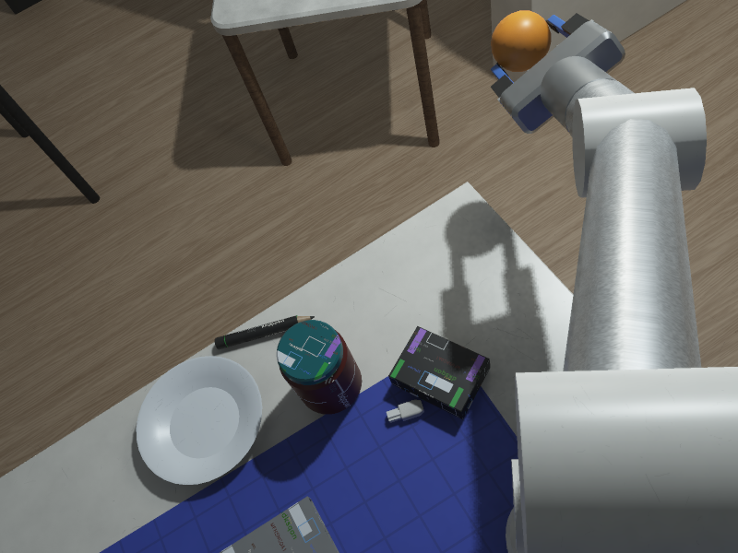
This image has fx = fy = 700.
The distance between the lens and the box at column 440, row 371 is 78 centimetres.
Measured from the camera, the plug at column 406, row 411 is 79 centimetres away.
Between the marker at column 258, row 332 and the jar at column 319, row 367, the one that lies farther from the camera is the marker.
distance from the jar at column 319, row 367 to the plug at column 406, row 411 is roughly 13 centimetres
